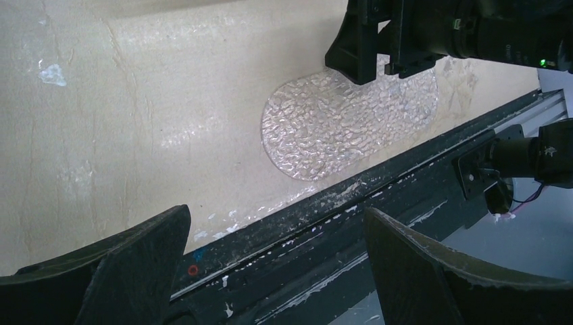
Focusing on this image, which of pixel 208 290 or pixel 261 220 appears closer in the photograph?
pixel 208 290

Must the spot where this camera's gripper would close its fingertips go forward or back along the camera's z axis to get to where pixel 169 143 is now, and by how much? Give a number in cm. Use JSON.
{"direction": "forward", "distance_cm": 12.0}

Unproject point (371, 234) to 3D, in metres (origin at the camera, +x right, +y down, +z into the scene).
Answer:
(0.037, 0.032, 0.133)

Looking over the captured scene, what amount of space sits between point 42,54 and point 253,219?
226mm

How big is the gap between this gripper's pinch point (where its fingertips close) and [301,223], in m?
0.188

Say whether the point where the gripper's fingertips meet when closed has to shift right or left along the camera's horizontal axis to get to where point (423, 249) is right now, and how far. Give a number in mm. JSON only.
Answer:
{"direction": "right", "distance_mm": 48}

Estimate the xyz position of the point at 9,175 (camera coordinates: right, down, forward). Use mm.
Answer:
(-212, 8, 217)

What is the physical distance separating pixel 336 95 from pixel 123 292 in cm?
31.3

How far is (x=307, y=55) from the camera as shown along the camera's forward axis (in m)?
0.338

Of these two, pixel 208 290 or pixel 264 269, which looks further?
pixel 264 269

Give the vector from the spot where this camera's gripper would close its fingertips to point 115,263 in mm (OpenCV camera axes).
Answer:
(-43, 4, -65)

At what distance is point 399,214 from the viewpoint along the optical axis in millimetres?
394

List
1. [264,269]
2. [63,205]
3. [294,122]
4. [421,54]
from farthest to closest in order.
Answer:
1. [294,122]
2. [264,269]
3. [421,54]
4. [63,205]

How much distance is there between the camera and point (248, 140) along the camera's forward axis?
0.997ft

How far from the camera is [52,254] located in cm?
22.8

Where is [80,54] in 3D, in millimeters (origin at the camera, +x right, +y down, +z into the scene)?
(-174, -90, 239)

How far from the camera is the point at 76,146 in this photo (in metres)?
0.236

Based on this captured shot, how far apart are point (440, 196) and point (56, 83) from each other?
1.543ft

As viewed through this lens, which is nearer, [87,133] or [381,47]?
[87,133]

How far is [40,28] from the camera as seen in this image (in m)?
0.227

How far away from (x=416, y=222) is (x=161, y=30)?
383 millimetres

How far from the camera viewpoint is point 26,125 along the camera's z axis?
0.222m

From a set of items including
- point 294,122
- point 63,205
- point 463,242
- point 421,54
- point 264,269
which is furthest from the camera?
point 463,242

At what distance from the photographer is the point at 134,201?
255 mm

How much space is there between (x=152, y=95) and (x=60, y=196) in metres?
0.110

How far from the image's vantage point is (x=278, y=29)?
12.66 inches

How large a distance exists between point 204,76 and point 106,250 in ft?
0.749
